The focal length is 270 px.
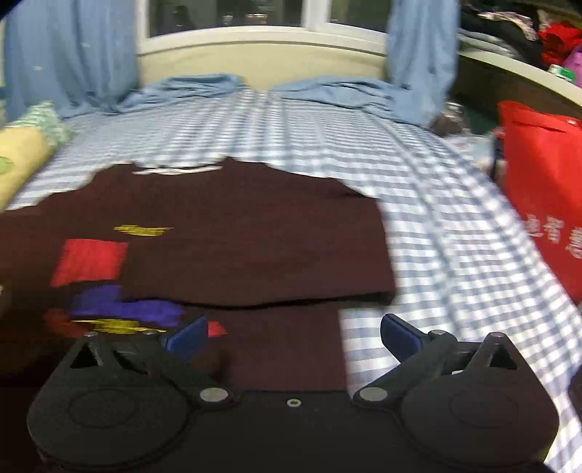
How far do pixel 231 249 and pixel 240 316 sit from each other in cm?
9.5

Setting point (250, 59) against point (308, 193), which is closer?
point (308, 193)

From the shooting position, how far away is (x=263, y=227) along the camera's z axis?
0.36 metres

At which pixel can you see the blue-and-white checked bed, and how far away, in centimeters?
(327, 120), 75.7 centimeters

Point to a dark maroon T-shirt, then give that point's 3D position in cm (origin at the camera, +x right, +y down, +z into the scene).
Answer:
(236, 237), at (-7.7, -1.8, 34.3)

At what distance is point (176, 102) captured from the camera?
910 millimetres

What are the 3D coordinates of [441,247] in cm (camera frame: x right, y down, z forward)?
(20.9, -0.5, 35.4)

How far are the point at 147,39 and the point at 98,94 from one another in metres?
0.35

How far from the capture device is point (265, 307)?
10.73 inches

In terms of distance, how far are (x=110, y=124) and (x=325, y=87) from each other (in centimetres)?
87.7

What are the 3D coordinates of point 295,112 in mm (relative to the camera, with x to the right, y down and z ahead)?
(-3, -446, 799)

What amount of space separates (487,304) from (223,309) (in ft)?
1.04

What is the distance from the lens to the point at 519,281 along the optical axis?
309 mm

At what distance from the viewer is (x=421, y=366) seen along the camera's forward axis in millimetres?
67

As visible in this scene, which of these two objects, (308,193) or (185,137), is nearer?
(308,193)

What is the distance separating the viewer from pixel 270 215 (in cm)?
37.9

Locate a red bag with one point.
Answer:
(542, 189)

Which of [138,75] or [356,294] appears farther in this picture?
[138,75]

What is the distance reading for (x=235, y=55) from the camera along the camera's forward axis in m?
0.96

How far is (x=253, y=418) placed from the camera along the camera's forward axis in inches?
1.90
